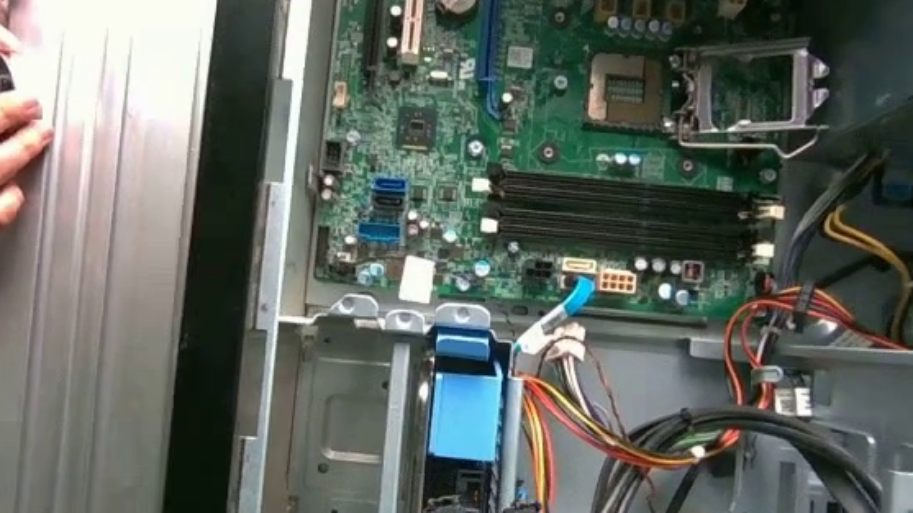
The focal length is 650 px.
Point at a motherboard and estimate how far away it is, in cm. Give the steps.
Pixel: (572, 77)
Endpoints: (330, 85), (809, 111)
Apparent size = √((809 - 330)² + (111 - 85)²) = 480 px
Physical size ≈ 24.9 cm
Depth = focal length · physical size / apparent size = 650 · 24.9 / 480 = 33.7 cm
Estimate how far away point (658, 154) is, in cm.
35.0
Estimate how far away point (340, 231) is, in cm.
34.7
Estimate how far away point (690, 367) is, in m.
0.358
